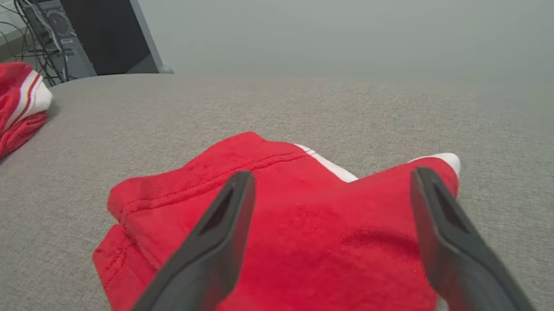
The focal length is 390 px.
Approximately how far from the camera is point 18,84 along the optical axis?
49.7 centimetres

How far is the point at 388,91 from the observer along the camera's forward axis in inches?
15.79

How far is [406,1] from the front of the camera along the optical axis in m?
0.631

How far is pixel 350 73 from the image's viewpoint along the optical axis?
2.499 feet

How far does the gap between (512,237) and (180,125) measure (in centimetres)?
31.7

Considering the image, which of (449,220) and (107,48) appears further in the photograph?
(107,48)

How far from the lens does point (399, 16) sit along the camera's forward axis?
650 mm

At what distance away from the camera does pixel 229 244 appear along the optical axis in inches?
3.28

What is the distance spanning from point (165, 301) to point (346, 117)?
1.013ft

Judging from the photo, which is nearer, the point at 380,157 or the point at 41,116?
the point at 380,157

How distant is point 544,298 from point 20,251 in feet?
1.121

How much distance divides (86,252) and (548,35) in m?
0.674

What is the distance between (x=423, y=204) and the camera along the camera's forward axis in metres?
0.090

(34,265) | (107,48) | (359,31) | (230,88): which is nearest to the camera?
(34,265)

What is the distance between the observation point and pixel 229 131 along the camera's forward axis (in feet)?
1.241

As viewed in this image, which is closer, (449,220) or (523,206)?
(449,220)

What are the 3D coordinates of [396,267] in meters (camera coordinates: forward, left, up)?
(0.181, -0.057, -0.054)

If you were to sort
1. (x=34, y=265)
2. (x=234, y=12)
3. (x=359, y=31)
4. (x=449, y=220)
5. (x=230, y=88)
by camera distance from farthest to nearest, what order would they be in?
(x=234, y=12), (x=359, y=31), (x=230, y=88), (x=34, y=265), (x=449, y=220)

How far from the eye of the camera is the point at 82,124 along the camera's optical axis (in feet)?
1.533

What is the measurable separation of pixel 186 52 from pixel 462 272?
3.053 feet

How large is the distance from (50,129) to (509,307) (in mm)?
511

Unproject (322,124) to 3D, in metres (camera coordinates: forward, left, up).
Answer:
(0.355, -0.042, 0.028)

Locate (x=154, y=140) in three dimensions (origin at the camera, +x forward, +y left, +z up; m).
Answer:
(0.393, 0.118, 0.014)
